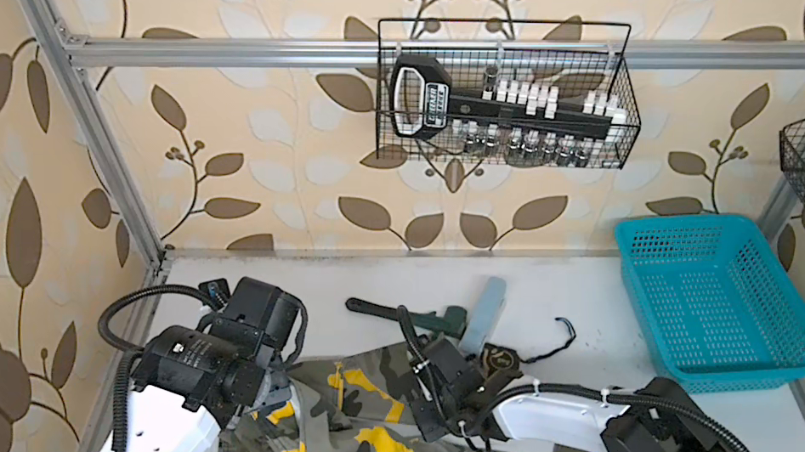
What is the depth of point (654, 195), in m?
1.163
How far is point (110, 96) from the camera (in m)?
1.008
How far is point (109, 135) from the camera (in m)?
1.056
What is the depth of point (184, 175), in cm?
112.3
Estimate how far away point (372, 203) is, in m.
1.173
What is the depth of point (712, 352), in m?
1.080
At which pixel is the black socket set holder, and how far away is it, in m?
(426, 97), 0.859 m
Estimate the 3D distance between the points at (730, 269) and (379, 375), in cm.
69.0
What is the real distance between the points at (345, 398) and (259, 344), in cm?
47.1
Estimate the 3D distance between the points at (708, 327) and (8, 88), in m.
1.156
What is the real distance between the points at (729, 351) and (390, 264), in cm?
62.9
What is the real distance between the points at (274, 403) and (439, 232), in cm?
65.6
